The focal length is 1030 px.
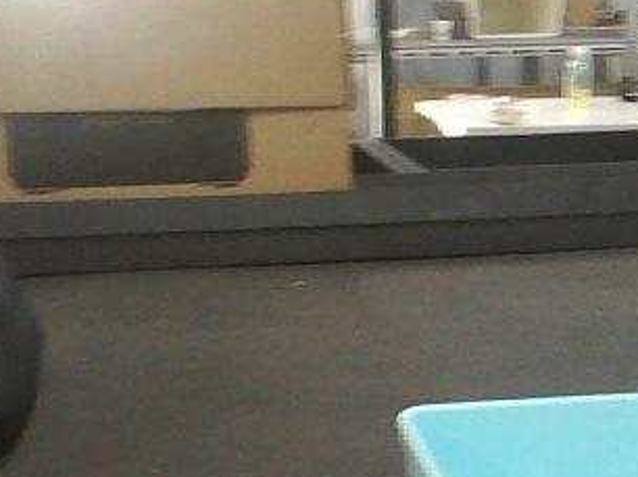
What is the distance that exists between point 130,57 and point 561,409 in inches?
27.40

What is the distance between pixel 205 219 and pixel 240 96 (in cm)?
13.5

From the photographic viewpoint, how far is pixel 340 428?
68.2cm

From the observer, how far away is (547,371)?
2.577 feet

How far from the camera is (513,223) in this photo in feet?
3.725

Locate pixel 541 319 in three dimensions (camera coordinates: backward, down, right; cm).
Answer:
(-90.3, 7.2, 19.3)

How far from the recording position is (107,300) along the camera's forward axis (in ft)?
3.182

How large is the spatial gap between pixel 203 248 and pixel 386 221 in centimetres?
19.9

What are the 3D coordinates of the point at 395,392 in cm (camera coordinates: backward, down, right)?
(-74.0, 11.2, 5.5)

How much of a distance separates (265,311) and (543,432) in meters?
0.477

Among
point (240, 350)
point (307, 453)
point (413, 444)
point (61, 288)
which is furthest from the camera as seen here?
point (61, 288)

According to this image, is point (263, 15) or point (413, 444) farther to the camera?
point (263, 15)

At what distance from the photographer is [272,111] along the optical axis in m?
1.100

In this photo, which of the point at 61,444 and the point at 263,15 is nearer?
the point at 61,444

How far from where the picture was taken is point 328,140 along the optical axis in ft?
3.679

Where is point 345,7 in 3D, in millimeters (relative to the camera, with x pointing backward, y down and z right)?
(-1055, -232, 26)

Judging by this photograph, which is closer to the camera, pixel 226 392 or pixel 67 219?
pixel 226 392

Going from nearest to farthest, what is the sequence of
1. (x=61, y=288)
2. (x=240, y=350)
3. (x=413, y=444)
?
(x=413, y=444) → (x=240, y=350) → (x=61, y=288)

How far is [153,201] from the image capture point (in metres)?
1.050

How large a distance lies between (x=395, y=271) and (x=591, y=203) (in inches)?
9.53

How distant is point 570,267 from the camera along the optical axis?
106.5cm

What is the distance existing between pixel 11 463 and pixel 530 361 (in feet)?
1.308

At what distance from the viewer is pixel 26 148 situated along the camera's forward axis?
1050mm
